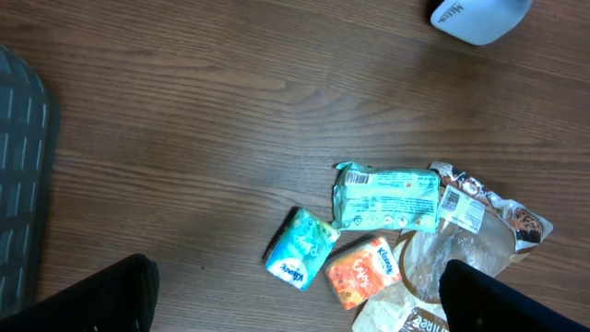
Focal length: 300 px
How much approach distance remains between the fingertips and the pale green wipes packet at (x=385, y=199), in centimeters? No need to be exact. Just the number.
21
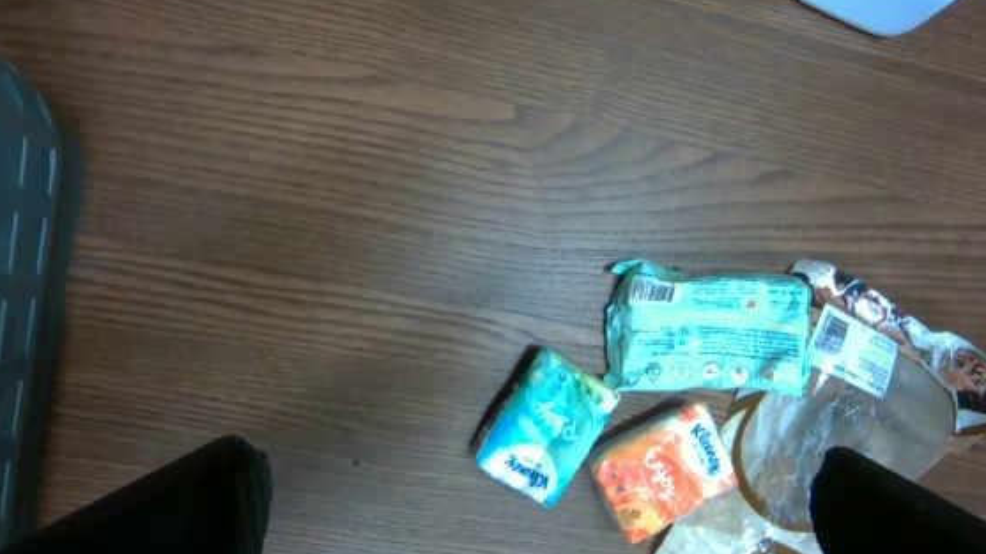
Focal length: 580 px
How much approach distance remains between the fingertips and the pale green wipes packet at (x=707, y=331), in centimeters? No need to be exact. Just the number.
21
